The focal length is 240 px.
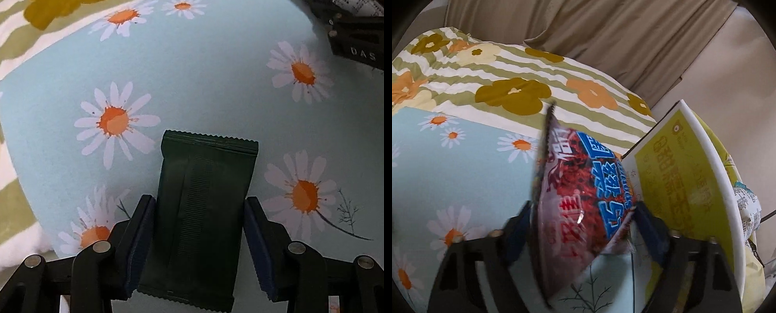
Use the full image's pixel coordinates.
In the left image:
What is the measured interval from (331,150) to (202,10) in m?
0.156

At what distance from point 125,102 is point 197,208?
8.2 cm

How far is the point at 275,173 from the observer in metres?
0.149

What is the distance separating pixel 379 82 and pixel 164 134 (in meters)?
0.227

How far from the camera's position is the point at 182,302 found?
4.53 inches

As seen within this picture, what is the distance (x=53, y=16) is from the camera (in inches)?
14.22

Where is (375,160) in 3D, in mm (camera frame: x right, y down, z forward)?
(157, 6, 162)

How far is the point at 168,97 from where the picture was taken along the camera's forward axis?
154 millimetres

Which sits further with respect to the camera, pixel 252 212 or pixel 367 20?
pixel 367 20

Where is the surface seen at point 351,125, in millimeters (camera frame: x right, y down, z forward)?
(133, -24, 167)

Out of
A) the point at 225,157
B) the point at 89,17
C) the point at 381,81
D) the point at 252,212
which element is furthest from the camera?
the point at 89,17

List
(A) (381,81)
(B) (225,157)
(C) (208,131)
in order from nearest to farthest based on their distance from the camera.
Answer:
(B) (225,157)
(C) (208,131)
(A) (381,81)

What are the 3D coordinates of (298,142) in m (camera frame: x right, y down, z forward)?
(0.075, -0.009, 0.156)

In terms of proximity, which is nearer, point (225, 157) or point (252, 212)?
point (252, 212)

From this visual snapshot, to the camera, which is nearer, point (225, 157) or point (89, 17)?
point (225, 157)

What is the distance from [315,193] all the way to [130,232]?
12.4 centimetres

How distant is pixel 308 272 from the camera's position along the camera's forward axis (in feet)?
0.205

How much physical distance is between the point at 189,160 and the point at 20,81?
14.8cm

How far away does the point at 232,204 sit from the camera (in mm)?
123

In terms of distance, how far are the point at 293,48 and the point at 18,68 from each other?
23.8 centimetres

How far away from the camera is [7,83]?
5.74 inches

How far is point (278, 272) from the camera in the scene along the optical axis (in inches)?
2.69

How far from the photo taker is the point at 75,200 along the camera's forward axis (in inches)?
5.14
